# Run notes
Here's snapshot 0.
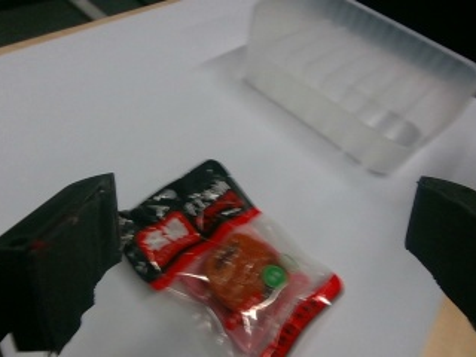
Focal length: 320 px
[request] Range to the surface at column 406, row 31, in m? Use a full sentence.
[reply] In camera coordinates, the surface at column 406, row 31 has a depth of 0.368 meters.
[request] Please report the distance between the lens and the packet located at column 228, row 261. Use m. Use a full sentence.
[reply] Measured from the camera, the packet located at column 228, row 261 is 0.233 meters away.
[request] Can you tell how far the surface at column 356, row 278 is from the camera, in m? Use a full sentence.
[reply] The scene depth at the surface at column 356, row 278 is 0.269 meters.
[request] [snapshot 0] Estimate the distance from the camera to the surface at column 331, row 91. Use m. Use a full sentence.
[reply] The depth of the surface at column 331, row 91 is 0.353 meters.
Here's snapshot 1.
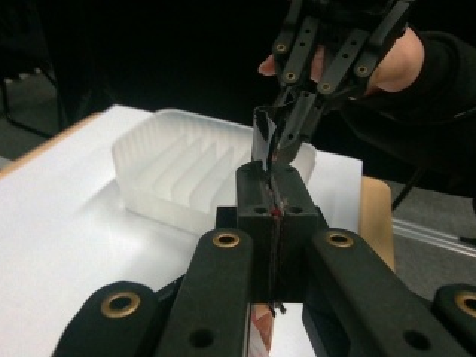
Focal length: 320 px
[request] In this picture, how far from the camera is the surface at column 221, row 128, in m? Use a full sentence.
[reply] In this image, the depth of the surface at column 221, row 128 is roughly 0.456 meters.
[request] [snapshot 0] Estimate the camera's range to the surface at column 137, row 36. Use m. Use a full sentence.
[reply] The surface at column 137, row 36 lies at roughly 0.429 meters from the camera.
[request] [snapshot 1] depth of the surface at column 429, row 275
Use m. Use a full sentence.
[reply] Relative to the camera, the surface at column 429, row 275 sits at a depth of 1.159 meters.
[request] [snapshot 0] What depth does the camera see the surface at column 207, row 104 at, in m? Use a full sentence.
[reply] Looking through the camera, the surface at column 207, row 104 is about 0.368 meters away.
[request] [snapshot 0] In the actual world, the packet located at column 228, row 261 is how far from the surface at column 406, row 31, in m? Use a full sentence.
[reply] A straight line from the packet located at column 228, row 261 to the surface at column 406, row 31 would be 0.331 meters long.
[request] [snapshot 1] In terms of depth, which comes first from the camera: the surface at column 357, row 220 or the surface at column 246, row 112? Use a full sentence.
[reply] Of the surface at column 357, row 220 and the surface at column 246, row 112, the lower depth value goes to the surface at column 357, row 220.
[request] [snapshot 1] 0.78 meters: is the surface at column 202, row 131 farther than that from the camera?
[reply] no
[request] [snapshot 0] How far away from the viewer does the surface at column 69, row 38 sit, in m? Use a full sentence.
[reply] The camera is separated from the surface at column 69, row 38 by 0.401 meters.
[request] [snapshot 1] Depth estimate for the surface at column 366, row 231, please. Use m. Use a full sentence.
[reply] From where the picture was taken, the surface at column 366, row 231 is about 0.455 meters away.
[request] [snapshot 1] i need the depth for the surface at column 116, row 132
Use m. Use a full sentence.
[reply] The picture puts the surface at column 116, row 132 at a depth of 0.580 meters.
